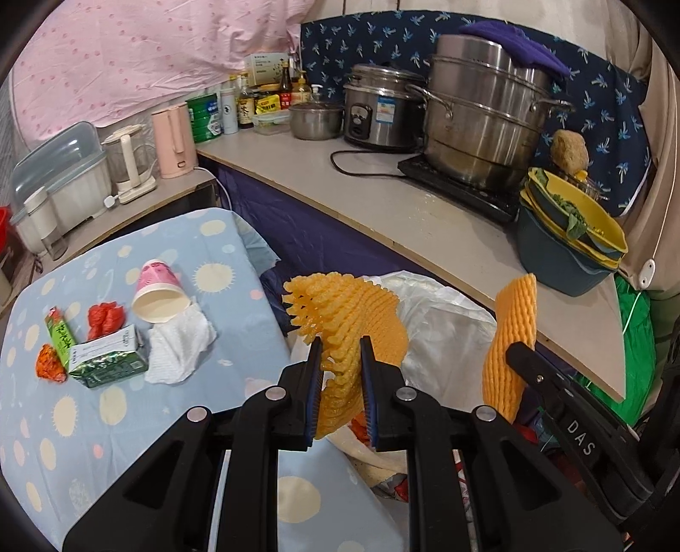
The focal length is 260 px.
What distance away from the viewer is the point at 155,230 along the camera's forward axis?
1.410 feet

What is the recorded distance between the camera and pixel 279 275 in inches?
35.27

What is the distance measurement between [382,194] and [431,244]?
0.551 ft

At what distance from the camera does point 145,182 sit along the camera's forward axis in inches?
24.58

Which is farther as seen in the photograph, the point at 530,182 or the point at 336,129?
the point at 336,129

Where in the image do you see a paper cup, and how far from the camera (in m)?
(160, 293), 0.271 m

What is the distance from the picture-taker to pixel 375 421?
69 mm

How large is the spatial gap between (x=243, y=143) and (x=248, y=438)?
88.9 centimetres

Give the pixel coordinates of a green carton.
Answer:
(109, 363)

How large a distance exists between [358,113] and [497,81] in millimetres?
401

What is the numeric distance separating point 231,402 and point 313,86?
1.158m

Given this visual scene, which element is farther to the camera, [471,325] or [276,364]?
[471,325]

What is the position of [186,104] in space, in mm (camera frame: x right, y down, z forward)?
(-549, -608, 661)

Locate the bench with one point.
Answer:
(128, 404)

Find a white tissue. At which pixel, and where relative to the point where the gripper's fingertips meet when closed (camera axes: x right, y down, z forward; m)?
(179,350), offset (-0.188, 0.053, 0.122)

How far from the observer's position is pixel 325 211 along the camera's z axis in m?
0.465

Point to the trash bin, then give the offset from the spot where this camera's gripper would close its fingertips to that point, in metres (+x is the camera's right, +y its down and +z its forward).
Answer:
[446, 323], offset (0.153, 0.034, 0.221)

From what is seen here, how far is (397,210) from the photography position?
0.461m

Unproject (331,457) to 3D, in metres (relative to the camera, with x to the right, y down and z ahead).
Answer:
(-0.009, 0.181, 0.215)

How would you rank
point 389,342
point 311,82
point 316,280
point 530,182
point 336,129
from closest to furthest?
point 316,280
point 389,342
point 530,182
point 336,129
point 311,82

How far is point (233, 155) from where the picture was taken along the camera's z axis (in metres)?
0.662

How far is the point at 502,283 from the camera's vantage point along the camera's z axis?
0.343m

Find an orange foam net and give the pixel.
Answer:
[340,323]
